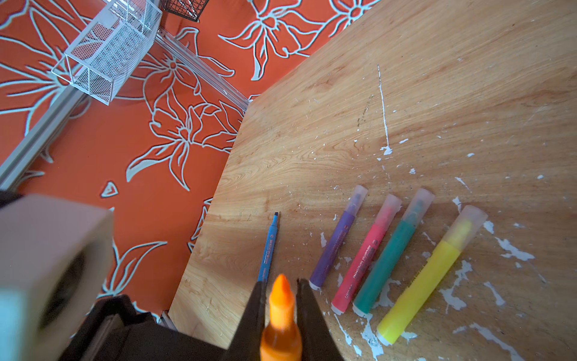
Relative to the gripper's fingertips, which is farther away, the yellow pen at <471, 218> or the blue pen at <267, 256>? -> blue pen
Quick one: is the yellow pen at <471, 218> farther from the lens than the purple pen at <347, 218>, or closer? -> closer
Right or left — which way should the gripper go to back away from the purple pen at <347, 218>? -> left
